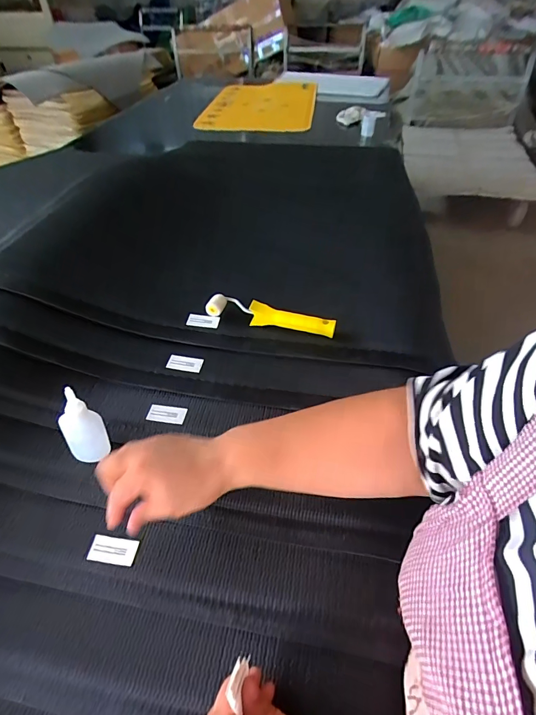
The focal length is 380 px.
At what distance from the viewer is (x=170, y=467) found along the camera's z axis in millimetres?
361

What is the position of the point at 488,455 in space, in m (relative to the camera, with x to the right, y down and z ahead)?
(0.168, 0.075, 0.292)

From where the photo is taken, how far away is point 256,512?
0.438m

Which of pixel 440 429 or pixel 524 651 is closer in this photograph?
pixel 524 651

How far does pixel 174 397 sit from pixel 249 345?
0.135 m

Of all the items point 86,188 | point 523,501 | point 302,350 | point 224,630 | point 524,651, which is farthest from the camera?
point 86,188

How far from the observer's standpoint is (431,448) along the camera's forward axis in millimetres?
331

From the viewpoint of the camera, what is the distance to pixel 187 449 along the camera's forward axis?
0.377m

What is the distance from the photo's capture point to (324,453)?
0.378m

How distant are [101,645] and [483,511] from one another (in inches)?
14.40

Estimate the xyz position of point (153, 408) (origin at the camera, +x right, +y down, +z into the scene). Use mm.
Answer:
(-155, 69, 521)

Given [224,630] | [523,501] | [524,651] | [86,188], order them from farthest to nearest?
[86,188]
[224,630]
[523,501]
[524,651]

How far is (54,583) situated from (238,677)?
22.3 cm

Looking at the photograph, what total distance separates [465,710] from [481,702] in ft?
0.039

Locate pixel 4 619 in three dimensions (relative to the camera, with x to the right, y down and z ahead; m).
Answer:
(-0.260, 0.258, 0.377)

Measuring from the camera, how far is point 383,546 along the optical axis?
1.310ft

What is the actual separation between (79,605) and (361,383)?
41.1 cm

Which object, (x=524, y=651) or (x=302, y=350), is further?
(x=302, y=350)

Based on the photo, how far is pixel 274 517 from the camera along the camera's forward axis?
17.05 inches

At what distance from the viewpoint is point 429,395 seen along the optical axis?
1.162 ft

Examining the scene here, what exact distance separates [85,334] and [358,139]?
146.7cm

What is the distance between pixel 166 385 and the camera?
54.5 centimetres

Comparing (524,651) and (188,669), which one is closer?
(524,651)
